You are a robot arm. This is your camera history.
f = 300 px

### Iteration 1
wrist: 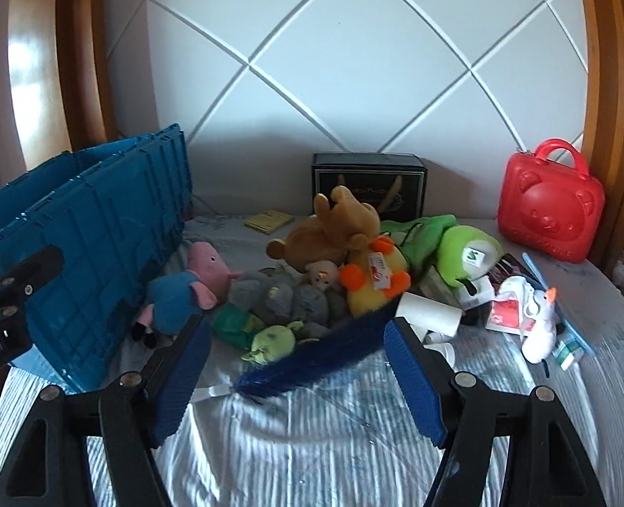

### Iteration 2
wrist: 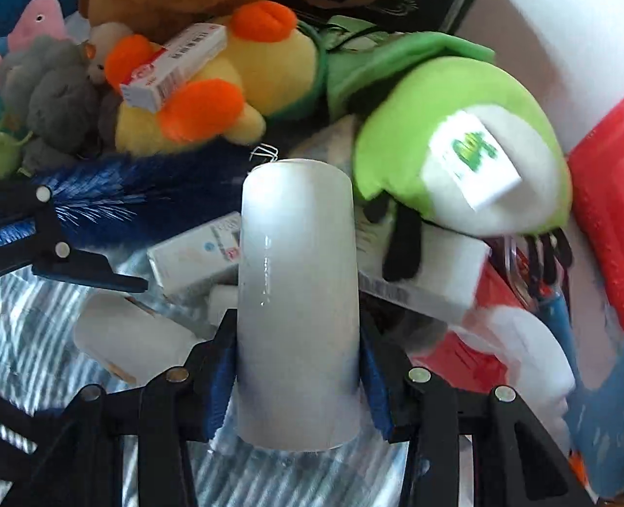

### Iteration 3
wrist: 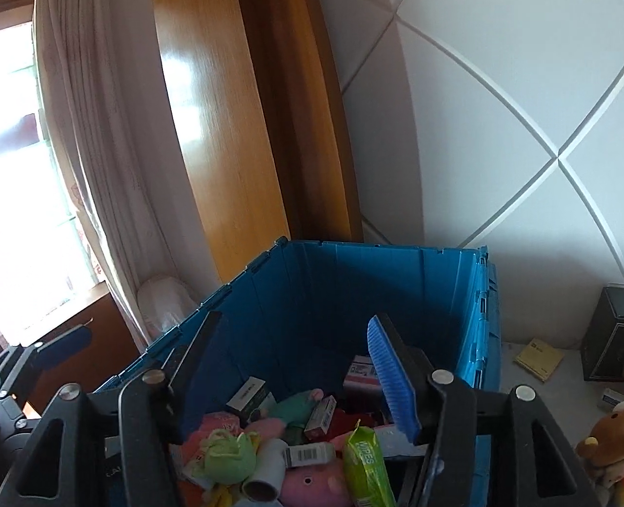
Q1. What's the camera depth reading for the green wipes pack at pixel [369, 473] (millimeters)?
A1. 266

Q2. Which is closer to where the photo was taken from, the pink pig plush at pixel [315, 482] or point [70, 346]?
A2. point [70, 346]

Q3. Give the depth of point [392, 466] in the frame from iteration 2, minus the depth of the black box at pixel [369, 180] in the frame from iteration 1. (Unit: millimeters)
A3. -526

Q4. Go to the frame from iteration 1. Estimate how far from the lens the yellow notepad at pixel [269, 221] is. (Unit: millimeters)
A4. 817

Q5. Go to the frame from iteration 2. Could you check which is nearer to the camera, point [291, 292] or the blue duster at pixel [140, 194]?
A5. point [291, 292]

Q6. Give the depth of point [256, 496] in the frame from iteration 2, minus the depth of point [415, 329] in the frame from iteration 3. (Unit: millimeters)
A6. -429

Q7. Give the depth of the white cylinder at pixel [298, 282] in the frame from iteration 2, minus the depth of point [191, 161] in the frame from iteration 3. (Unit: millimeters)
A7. -599

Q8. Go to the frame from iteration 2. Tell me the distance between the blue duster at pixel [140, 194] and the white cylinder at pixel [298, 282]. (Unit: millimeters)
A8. 131

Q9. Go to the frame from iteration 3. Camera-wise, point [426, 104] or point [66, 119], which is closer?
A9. point [426, 104]

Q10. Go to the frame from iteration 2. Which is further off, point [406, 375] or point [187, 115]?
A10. point [187, 115]

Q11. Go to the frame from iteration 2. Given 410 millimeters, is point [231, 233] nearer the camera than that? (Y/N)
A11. Y.

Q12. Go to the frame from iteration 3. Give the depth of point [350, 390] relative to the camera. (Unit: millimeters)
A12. 553

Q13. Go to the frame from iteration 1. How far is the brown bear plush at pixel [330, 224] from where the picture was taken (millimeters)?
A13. 497

